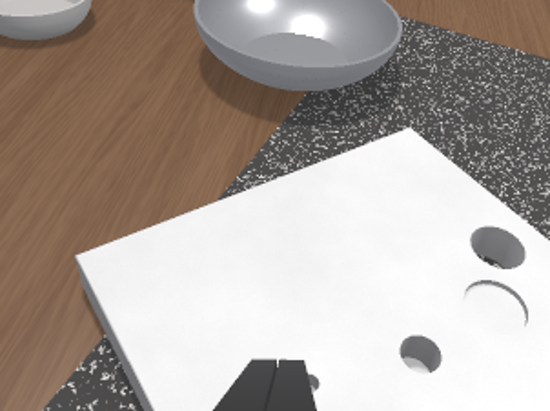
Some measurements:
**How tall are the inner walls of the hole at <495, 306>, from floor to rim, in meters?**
0.003

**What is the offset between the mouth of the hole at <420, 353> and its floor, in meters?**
0.018

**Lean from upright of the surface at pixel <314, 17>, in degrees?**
51

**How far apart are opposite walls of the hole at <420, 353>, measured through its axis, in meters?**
0.017

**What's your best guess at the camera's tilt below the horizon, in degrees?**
45

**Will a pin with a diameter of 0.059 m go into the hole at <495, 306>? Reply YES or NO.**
NO

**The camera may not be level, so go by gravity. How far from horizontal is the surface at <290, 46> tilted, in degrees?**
0

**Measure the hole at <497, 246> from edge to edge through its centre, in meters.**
0.028

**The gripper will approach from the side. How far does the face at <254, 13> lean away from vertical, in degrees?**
49

